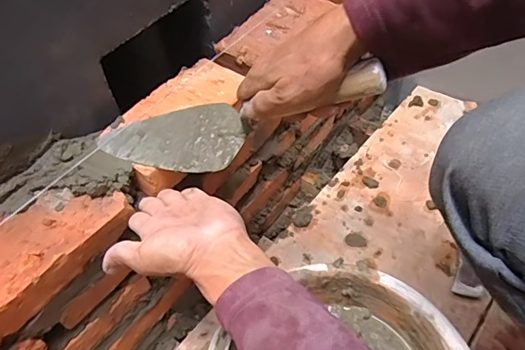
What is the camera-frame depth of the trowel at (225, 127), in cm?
45.3
